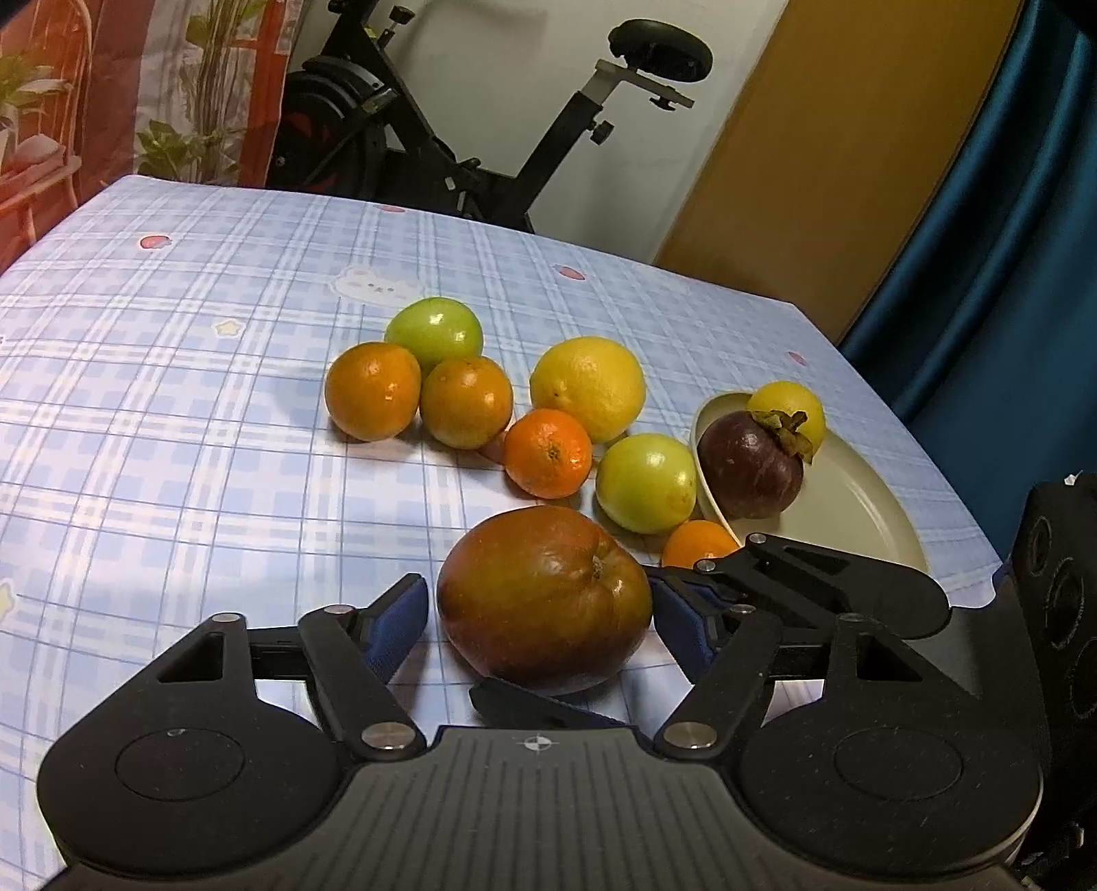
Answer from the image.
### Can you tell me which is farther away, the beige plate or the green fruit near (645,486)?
the beige plate

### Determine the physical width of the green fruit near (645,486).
0.043 meters

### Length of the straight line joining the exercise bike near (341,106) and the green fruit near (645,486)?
1.066 meters

